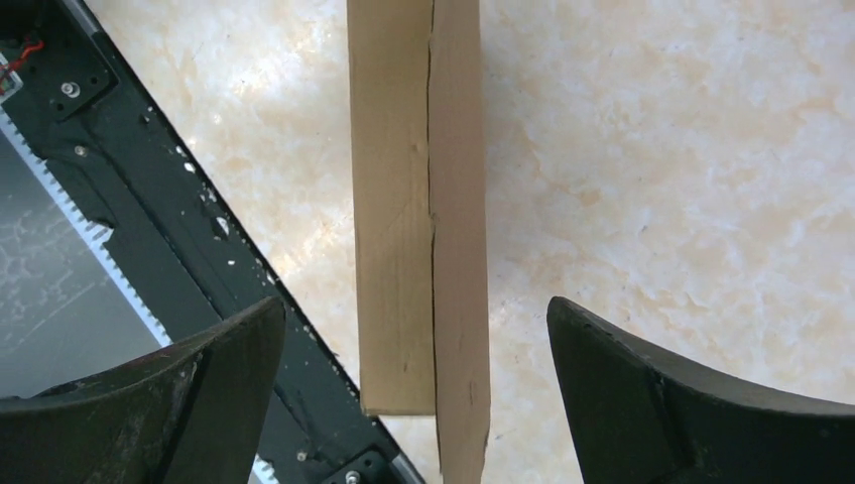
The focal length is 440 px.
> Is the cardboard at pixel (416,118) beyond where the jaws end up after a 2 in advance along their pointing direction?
Yep
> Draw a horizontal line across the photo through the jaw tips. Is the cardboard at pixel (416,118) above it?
Yep
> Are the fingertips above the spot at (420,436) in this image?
Yep
